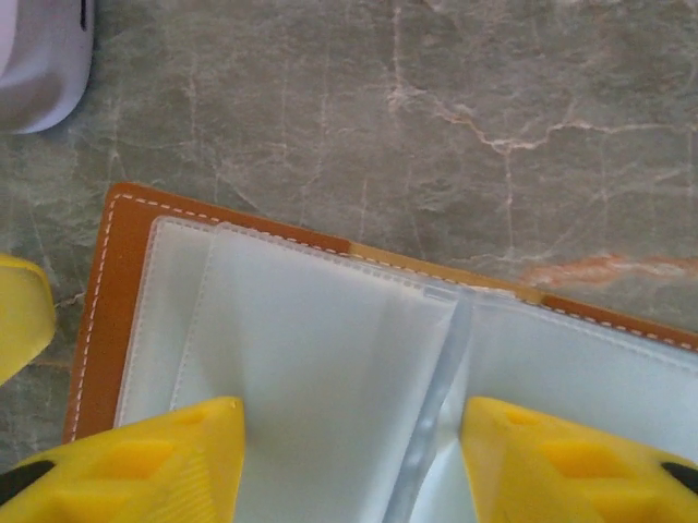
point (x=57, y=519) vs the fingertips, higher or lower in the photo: Lower.
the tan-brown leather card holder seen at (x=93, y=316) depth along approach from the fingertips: 0.026 m.
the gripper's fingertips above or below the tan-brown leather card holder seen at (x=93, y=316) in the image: Below.
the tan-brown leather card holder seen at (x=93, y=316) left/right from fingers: Left 0.070 m.
